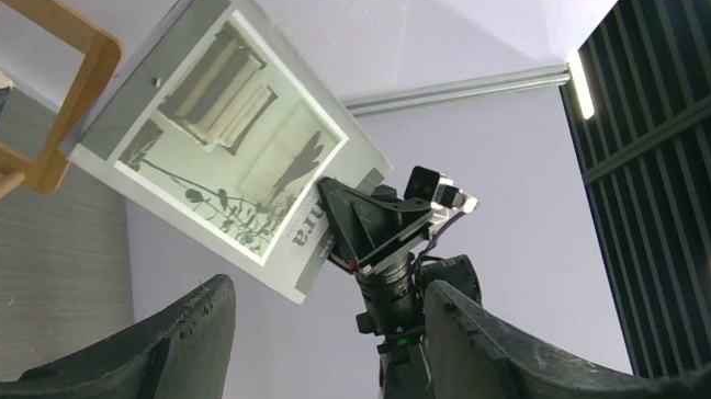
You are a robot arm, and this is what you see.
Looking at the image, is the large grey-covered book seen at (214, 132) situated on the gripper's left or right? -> Relative to the end effector, the large grey-covered book seen at (214, 132) falls on the left.
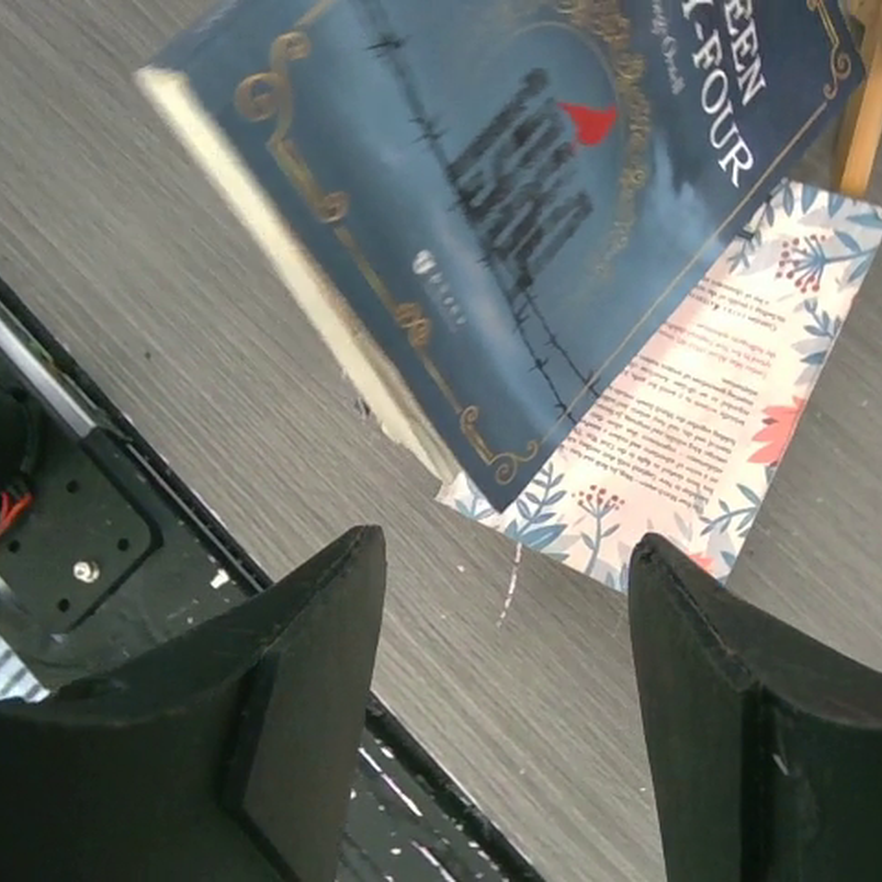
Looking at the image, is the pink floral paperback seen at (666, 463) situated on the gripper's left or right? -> Relative to the end effector, the pink floral paperback seen at (666, 463) falls on the right.
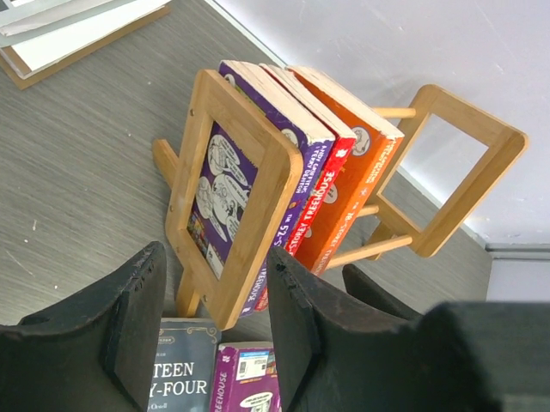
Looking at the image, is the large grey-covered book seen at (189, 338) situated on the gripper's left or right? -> Relative to the end effector, the large grey-covered book seen at (189, 338) falls on the left.
